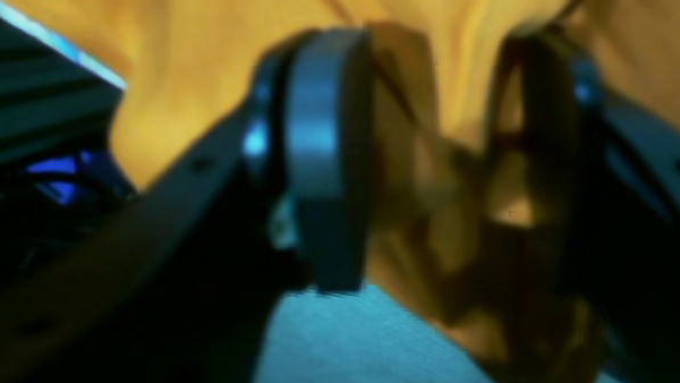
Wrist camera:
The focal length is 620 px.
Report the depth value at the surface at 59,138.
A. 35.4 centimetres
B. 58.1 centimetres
A. 35.4 centimetres
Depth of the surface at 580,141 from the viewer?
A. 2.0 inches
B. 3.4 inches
B. 3.4 inches
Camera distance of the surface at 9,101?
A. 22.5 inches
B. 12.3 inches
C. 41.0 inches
B. 12.3 inches
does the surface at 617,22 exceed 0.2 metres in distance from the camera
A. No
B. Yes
A. No
